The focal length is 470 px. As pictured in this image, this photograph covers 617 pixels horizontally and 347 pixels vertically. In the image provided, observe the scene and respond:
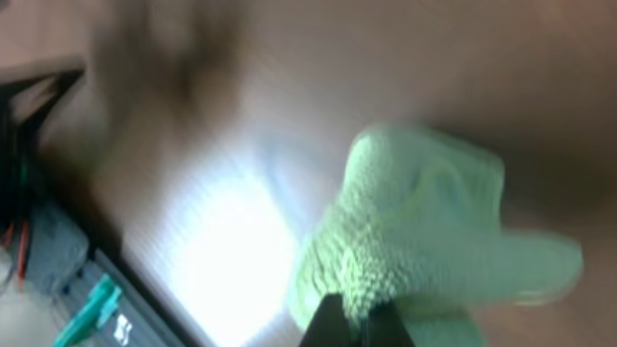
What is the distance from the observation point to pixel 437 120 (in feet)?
1.16

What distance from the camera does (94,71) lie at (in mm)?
448

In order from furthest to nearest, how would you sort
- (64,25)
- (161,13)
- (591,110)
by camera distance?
(64,25)
(161,13)
(591,110)

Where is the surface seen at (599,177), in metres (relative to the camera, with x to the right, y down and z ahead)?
(0.211, 0.003, 0.320)

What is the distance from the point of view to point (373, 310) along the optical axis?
84mm

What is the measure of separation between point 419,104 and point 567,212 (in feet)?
0.44

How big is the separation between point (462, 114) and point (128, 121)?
0.965 feet

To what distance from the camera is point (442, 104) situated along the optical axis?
35.3 cm

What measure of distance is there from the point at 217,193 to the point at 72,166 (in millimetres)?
152

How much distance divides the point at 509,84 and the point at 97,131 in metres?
0.36

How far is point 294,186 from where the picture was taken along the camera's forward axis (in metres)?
0.39

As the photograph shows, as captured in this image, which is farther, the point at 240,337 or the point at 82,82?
the point at 82,82

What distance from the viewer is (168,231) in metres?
0.42

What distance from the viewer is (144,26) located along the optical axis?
17.04 inches

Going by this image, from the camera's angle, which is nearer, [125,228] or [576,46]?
[576,46]

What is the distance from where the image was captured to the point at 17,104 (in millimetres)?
317

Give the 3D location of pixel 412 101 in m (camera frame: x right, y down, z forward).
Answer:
(0.082, -0.057, 0.360)

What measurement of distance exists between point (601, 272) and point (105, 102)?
1.436 feet

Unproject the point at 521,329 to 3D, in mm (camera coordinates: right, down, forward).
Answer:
(157, 115, 335)

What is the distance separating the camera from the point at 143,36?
0.43m

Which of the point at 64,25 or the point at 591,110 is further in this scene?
the point at 64,25

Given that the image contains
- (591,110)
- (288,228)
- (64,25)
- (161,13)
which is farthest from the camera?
(64,25)

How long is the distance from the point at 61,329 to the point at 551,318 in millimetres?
404
